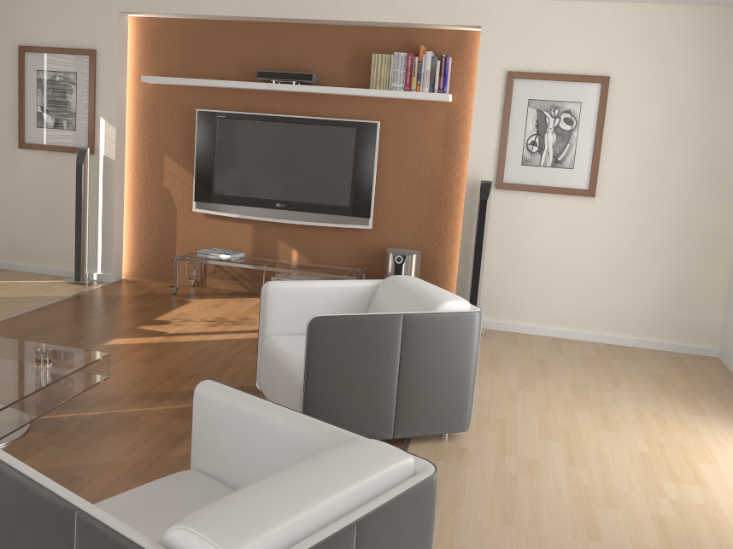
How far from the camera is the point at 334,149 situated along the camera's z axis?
621 cm

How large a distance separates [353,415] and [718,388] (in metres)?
2.76

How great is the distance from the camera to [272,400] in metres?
3.77

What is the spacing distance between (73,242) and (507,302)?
150 inches

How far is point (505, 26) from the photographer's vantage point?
5638 mm

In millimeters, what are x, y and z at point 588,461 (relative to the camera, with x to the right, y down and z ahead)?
(1051, 887, 3652)

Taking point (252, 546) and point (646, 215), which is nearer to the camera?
point (252, 546)

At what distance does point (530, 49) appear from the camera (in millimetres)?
5631

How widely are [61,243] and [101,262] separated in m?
0.42

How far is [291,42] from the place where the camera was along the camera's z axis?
622 cm

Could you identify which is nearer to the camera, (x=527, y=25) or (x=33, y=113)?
(x=527, y=25)

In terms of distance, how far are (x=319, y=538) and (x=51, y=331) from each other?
4038mm

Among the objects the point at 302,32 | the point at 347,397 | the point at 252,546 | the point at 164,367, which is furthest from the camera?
the point at 302,32

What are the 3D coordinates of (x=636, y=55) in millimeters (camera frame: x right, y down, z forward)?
(1947, -1582, 5498)

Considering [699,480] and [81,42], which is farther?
[81,42]

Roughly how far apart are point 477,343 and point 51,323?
3133 millimetres

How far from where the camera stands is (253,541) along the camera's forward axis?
4.71ft

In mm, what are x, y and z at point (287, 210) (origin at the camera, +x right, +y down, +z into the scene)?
(-669, -542, 6376)

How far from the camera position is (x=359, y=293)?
415 centimetres

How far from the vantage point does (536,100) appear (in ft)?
18.6

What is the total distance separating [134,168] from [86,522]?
5.55m

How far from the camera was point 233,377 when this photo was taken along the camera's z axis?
14.5ft

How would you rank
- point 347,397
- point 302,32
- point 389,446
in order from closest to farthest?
point 389,446, point 347,397, point 302,32
